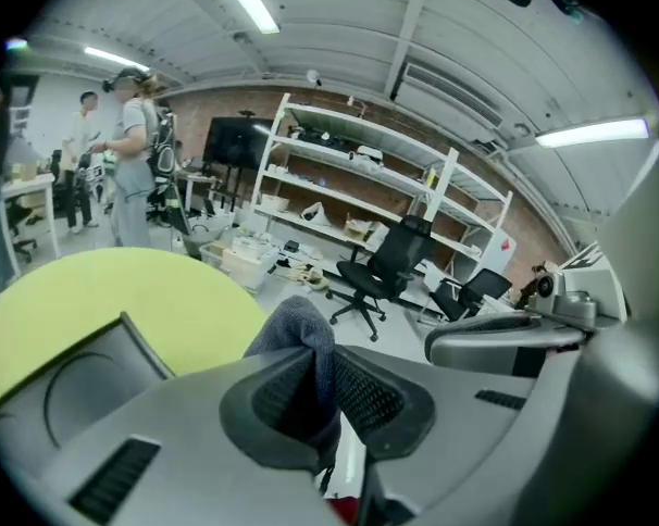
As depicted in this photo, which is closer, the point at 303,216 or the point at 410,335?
the point at 410,335

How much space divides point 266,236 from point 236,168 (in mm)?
1475

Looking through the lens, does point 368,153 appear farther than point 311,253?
No

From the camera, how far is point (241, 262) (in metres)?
1.20

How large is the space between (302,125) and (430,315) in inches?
133.90

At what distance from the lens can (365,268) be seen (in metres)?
1.73

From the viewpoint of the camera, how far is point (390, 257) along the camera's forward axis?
169.0cm

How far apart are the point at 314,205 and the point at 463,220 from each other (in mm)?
2253

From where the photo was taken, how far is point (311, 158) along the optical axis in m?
2.28

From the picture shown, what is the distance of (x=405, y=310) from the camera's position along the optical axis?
2126 mm

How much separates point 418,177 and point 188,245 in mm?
3013

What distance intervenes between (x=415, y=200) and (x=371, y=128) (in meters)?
1.23

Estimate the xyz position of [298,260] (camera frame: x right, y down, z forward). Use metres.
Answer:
(-0.388, -0.035, 2.041)

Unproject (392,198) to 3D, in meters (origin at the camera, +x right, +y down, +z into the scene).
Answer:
(0.958, -0.986, 2.357)

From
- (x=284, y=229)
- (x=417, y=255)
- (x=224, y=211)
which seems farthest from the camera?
(x=284, y=229)

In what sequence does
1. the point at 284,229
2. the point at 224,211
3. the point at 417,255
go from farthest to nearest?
1. the point at 284,229
2. the point at 224,211
3. the point at 417,255

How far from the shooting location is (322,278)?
1973 mm

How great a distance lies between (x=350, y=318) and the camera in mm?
1607

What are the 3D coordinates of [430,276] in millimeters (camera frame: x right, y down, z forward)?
(1289, 171, 1943)

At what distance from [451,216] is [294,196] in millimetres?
2539

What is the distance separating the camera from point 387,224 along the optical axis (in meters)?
2.48

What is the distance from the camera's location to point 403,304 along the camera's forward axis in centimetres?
223.6

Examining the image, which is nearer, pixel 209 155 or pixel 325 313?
pixel 325 313
